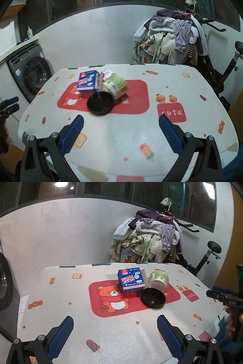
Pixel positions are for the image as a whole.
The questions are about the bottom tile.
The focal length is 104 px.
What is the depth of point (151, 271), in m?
0.552
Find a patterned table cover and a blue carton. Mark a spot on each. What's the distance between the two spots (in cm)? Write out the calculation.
Patterned table cover: at (118, 336), depth ≈ 24.5 cm
Blue carton: at (131, 280), depth ≈ 36.0 cm
Offset in the image plane ≈ 15.6 cm
Depth offset = 36.0 − 24.5 = 11.5 cm
Straight-line distance = √(offset in the image plane² + depth offset²) = √(15.6² + 11.5²) = 19.4 cm
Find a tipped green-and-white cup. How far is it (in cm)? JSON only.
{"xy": [159, 281], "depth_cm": 35.3}
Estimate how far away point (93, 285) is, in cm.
40.3
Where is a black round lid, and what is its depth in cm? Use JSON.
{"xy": [153, 297], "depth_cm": 36.7}
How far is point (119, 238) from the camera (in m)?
1.020
